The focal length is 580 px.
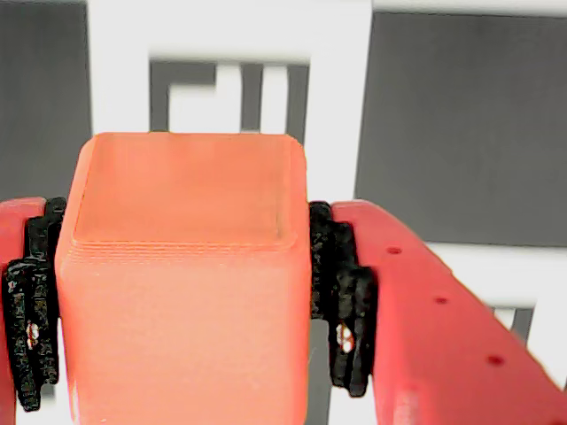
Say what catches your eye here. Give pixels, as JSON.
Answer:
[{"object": "orange cube", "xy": [182, 266]}]

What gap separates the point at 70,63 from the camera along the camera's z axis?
0.139 meters

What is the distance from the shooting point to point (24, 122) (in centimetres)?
14.5
